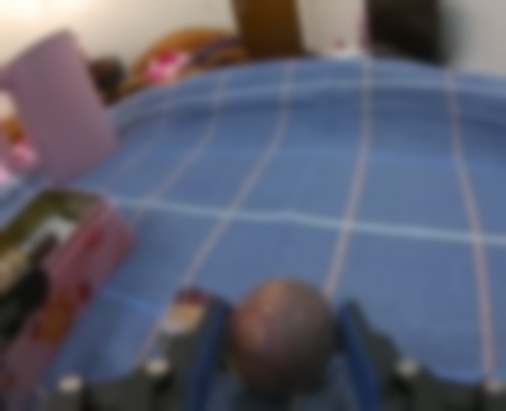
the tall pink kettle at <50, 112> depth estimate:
0.34 meters
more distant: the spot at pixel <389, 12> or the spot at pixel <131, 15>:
The spot at pixel <131, 15>
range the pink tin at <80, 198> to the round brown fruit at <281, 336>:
0.23 meters
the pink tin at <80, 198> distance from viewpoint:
0.24 meters
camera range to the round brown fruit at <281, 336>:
0.10 meters
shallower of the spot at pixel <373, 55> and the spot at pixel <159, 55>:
The spot at pixel <373, 55>
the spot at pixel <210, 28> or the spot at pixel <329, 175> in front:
The spot at pixel <329, 175>
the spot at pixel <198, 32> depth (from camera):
3.40 meters
